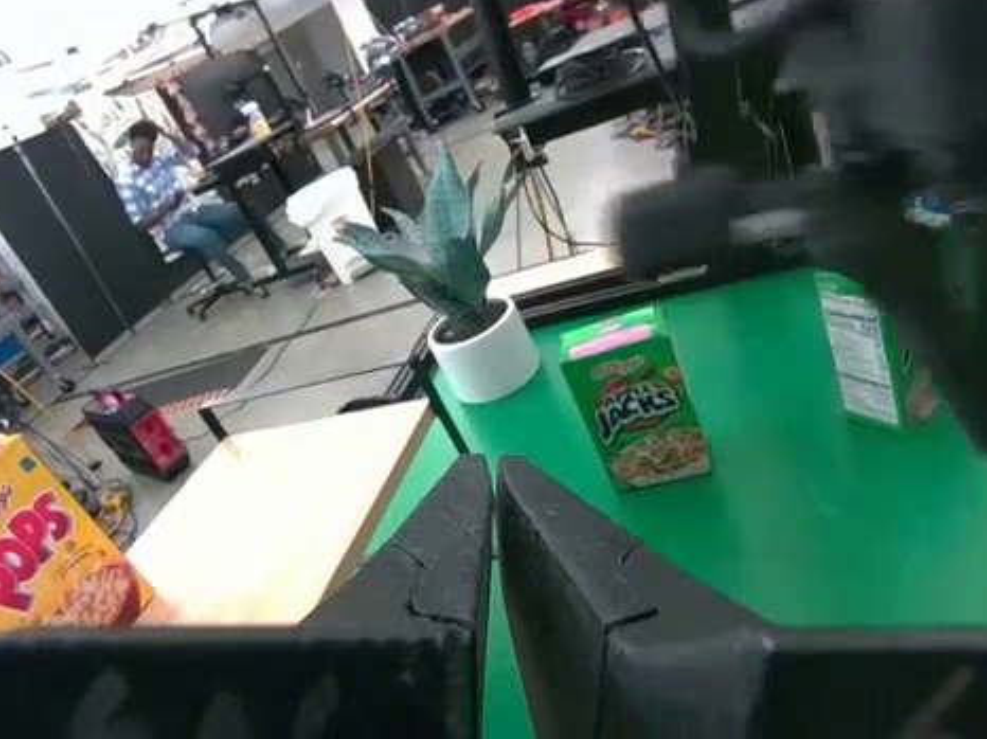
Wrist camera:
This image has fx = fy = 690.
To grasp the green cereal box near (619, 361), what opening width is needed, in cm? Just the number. 7.1
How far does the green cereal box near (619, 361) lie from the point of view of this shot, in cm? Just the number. 45.6
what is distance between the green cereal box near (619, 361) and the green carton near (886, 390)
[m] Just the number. 0.166
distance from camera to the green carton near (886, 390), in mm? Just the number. 431
